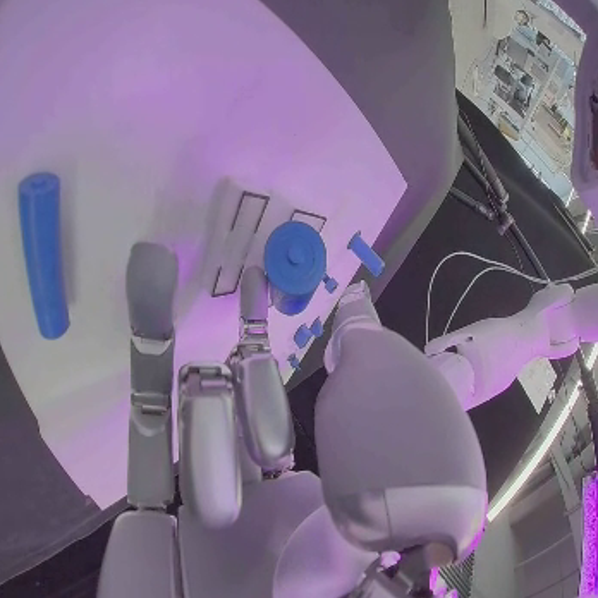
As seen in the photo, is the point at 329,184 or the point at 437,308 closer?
the point at 329,184

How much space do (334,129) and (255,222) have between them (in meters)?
0.074

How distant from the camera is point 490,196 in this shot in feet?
1.772

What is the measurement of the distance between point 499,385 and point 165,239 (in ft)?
1.480

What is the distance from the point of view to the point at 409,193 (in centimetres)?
33.0

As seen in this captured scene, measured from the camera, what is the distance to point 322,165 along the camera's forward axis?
5.95 inches

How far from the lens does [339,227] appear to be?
223 millimetres

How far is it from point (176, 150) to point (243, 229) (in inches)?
1.87

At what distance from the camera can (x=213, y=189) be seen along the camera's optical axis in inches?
4.11

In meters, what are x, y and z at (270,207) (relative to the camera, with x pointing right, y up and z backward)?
(-0.015, 0.040, -0.121)

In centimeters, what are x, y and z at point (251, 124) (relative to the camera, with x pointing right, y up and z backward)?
(-2.2, 6.6, -9.7)

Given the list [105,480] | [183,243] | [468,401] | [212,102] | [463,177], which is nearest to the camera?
[212,102]

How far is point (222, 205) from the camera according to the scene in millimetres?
112

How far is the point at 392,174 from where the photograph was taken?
0.241 meters

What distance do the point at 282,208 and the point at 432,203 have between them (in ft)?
1.730

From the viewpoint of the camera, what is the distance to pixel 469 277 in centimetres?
66.3

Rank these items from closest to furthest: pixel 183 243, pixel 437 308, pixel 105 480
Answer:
1. pixel 183 243
2. pixel 105 480
3. pixel 437 308

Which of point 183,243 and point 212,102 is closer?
point 212,102

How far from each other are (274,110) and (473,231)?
76.1cm

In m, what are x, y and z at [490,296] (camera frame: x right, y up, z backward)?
(0.708, 0.032, -0.686)

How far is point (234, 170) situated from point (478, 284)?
0.883 metres

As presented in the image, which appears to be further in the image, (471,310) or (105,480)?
(471,310)

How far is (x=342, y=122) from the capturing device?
0.455 feet
